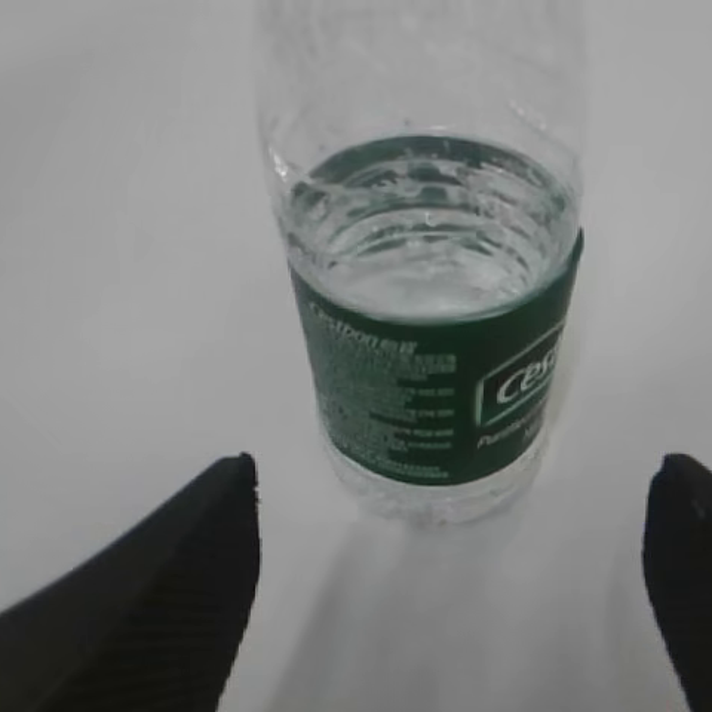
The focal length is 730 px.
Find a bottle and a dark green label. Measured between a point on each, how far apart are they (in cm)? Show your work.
Bottle: pixel (427, 337), depth: about 13.1 cm
Dark green label: pixel (430, 404), depth: about 14.5 cm
Offset across the image: about 1.4 cm
Depth offset = 14.5 - 13.1 = 1.4 cm
Total distance = sqrt(offset across the image^2 + depth offset^2) = sqrt(1.4^2 + 1.4^2) = 2.0 cm
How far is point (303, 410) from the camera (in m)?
0.213
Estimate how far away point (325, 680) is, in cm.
16.3
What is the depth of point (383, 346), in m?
0.134
